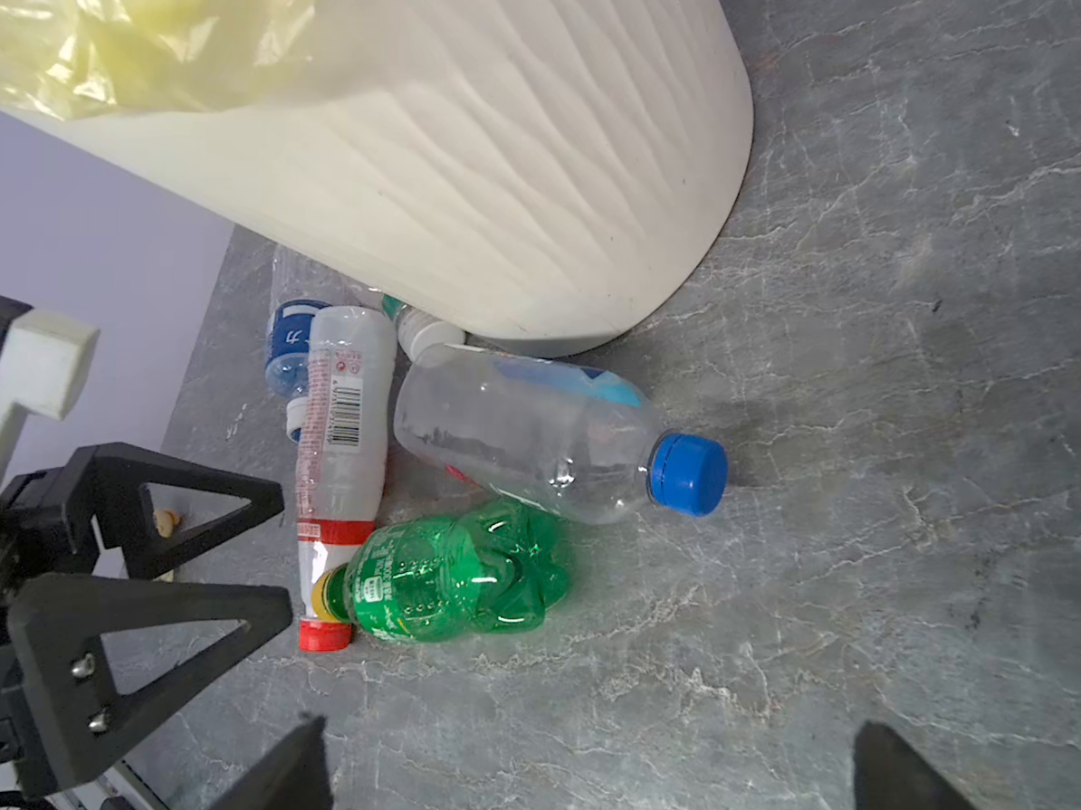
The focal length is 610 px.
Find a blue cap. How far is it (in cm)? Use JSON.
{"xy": [691, 467], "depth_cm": 24.1}
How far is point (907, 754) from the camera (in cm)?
8.4
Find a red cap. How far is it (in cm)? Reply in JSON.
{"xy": [322, 637], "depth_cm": 37.5}
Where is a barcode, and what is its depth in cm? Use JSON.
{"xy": [347, 395], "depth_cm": 38.9}
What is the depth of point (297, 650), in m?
0.425
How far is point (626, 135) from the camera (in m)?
0.243
